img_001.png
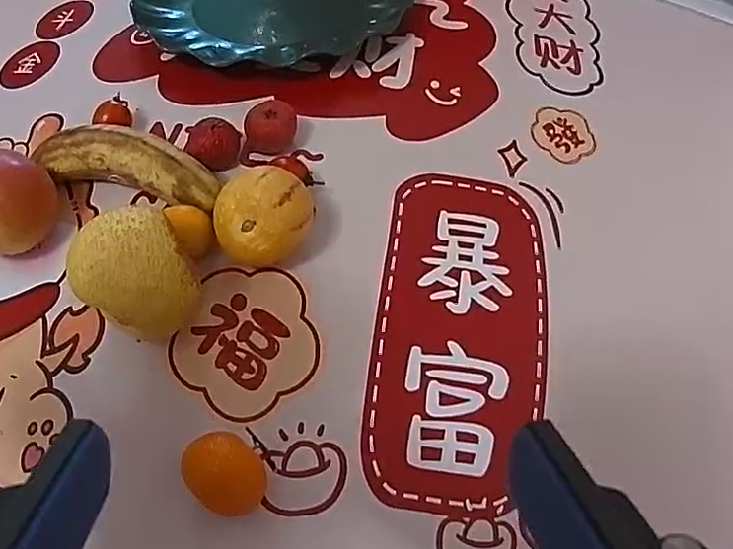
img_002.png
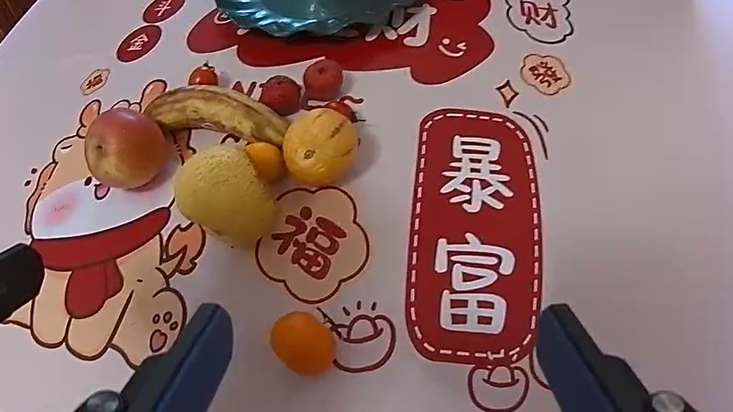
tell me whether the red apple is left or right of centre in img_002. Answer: left
